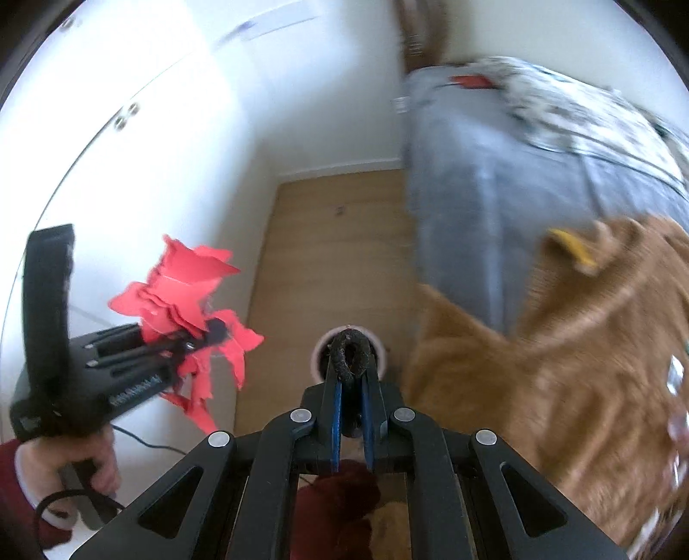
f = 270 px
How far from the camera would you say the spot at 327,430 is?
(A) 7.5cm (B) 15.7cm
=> A
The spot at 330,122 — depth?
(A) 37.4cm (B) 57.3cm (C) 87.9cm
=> C
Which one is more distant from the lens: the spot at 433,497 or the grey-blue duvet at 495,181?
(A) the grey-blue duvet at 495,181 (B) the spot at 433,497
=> A
